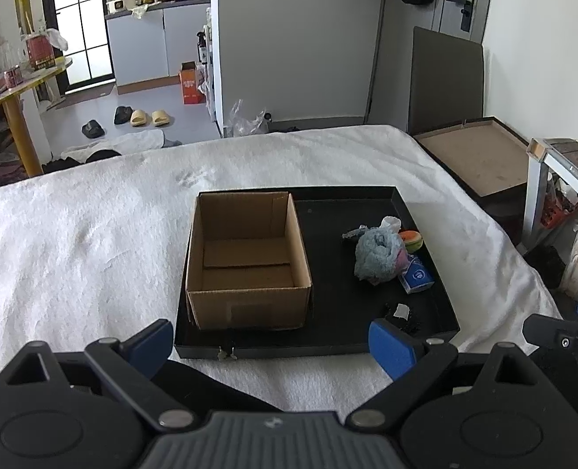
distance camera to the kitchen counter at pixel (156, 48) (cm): 218.4
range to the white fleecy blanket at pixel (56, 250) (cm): 52.7
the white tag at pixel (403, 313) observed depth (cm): 44.4
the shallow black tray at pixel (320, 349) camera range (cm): 39.6
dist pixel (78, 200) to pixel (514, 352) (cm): 79.6
